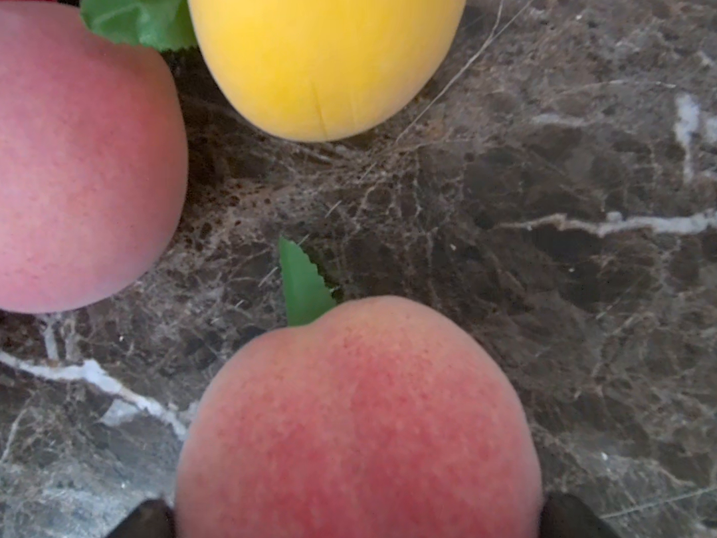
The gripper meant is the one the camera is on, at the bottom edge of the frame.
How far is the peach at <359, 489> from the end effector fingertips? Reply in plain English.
About 23 mm straight-line.

